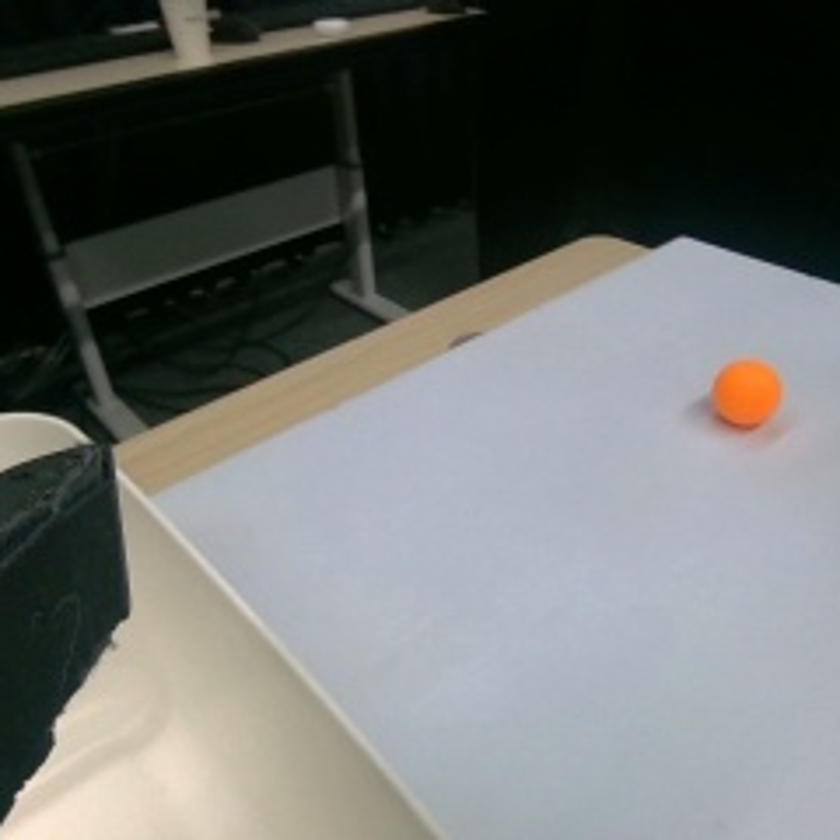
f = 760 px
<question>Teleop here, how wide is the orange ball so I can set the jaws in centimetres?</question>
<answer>~4.2 cm</answer>
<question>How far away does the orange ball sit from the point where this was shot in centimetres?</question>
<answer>~45.8 cm</answer>
